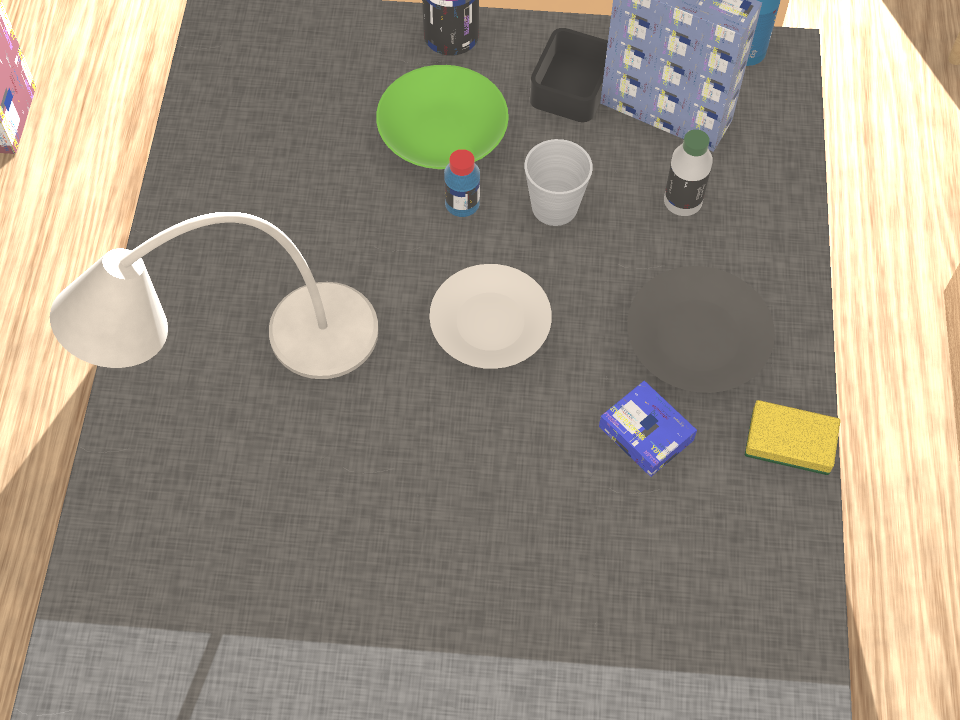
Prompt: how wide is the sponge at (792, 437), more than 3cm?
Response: Yes.

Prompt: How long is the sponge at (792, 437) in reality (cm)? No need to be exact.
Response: About 10cm.

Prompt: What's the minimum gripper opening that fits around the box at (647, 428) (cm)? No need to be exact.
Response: About 9cm.

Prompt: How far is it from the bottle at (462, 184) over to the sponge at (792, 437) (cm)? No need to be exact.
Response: About 49cm.

